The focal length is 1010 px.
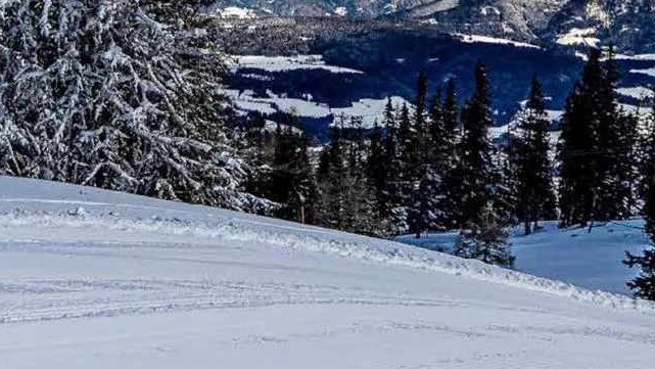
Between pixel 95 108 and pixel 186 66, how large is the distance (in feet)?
20.8

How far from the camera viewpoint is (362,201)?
79.7 m

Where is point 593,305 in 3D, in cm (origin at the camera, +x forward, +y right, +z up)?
(2008, 483, -221)

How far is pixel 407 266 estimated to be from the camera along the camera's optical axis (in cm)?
1938

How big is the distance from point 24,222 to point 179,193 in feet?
38.2

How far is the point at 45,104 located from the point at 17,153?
1.53m

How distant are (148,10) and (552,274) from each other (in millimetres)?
40760

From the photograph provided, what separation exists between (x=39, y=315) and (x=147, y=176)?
663 inches

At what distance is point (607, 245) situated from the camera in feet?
233

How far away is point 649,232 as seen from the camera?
1814 inches

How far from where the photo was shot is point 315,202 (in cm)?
8100

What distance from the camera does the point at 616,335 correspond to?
15735mm

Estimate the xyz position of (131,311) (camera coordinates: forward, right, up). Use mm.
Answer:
(10568, -2067, -1340)

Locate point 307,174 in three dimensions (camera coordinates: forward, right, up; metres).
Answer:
(74.11, -1.59, 0.77)

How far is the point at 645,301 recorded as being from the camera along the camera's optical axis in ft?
70.7

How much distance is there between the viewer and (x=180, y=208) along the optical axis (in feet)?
68.2

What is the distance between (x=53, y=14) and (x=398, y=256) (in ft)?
36.3

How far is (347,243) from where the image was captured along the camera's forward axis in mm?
20214
